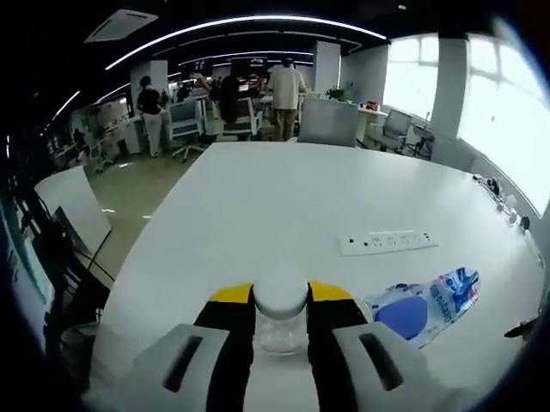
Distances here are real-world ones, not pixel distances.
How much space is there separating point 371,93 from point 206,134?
414.2 cm

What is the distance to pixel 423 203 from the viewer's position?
1.506 feet

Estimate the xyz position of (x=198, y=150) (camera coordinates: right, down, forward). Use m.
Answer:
(-1.414, -0.913, 2.772)

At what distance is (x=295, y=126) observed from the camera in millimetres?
2724

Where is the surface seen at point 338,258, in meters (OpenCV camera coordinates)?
(0.106, 0.101, 0.313)

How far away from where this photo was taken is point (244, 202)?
439 millimetres

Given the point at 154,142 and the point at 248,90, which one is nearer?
the point at 248,90

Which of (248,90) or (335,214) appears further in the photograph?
(248,90)

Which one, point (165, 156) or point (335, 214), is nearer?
point (335, 214)

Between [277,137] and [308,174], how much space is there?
224.2cm

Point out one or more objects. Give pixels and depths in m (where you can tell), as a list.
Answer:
- white power strip [389,241]: 0.342 m
- small clear jar [281,324]
- grey chair [327,122]: 1.338 m
- white table [283,197]: 0.459 m

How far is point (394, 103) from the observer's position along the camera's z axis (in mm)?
2922

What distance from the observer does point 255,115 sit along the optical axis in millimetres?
2201

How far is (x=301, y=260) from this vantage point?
1.021 feet

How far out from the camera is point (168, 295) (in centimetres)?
23.2

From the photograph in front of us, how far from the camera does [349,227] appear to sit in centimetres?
37.7

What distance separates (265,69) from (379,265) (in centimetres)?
332.9

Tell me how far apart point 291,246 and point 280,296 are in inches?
9.67
